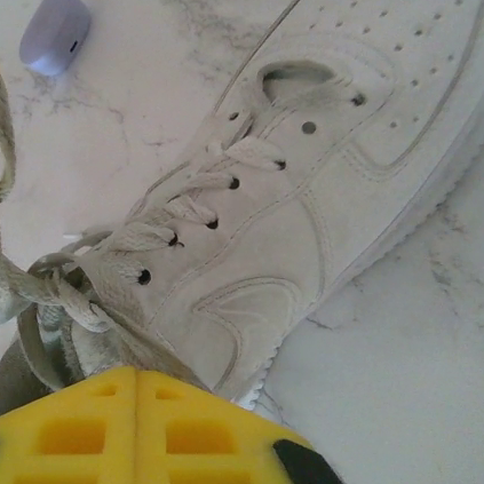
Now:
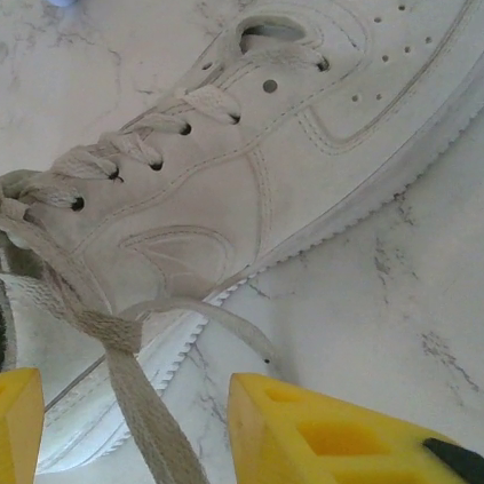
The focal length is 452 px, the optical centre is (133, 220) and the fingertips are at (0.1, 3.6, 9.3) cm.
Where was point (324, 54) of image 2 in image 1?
[357, 89]
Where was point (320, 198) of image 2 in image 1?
[375, 225]
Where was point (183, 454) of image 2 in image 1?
out of view
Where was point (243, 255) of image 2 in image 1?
[309, 295]
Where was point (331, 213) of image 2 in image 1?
[384, 235]
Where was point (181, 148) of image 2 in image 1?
[233, 202]
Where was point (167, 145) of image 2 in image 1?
[219, 202]
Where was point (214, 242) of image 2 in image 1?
[281, 288]
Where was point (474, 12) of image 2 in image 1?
out of view
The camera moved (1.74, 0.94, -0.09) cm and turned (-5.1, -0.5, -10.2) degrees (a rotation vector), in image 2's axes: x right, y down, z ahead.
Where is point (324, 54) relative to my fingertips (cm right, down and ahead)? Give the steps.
Same point in image 1: (357, 89)
Lens distortion: small
With the camera's turn undone = (357, 89) rotated by (5.1, 0.5, 10.2) degrees = (392, 88)
Parallax in x = 392 − 324 = 68 px
Pixels from centre = 392 − 133 = 259 px
Depth = (focal length × move right − pixels from centre × move ahead) ÷ parallax = (452 × 1.74 − 259 × (-0.09)) ÷ 68 = (786.48 − (-23.31)) ÷ 68 = 809.79 ÷ 68 = 11.9 cm
Right of the camera = (x − centre x) × depth ÷ focal length = (324 − 133) × 11.9 ÷ 452 = 5.0 cm
Down from the camera = (y − centre y) × depth ÷ focal length = (54 − 220) × 11.9 ÷ 452 = -4.4 cm
From the fingertips = (right, down, depth) − fingertips = (5.0, -4.4, 11.9) − (0.1, 3.6, 9.3) = (4.9, -8.0, 2.6) cm
Would the fingertips close on that exact spot? no
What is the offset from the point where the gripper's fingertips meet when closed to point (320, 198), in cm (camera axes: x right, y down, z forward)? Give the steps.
Same point in image 1: (375, 225)
Lens distortion: small
With the camera's turn undone = (375, 225) rotated by (5.1, 0.5, 10.2) degrees = (379, 228)
Parallax in x = 379 − 320 = 59 px
Pixels from centre = 379 − 133 = 246 px
Depth = (focal length × move right − pixels from centre × move ahead) ÷ parallax = (452 × 1.74 − 246 × (-0.09)) ÷ 59 = (786.48 − (-22.14)) ÷ 59 = 808.62 ÷ 59 = 13.7 cm
Right of the camera = (x − centre x) × depth ÷ focal length = (320 − 133) × 13.7 ÷ 452 = 5.7 cm
Down from the camera = (y − centre y) × depth ÷ focal length = (198 − 220) × 13.7 ÷ 452 = -0.7 cm
From the fingertips = (right, down, depth) − fingertips = (5.7, -0.7, 13.7) − (0.1, 3.6, 9.3) = (5.6, -4.3, 4.4) cm
Would the fingertips close on that exact spot? no
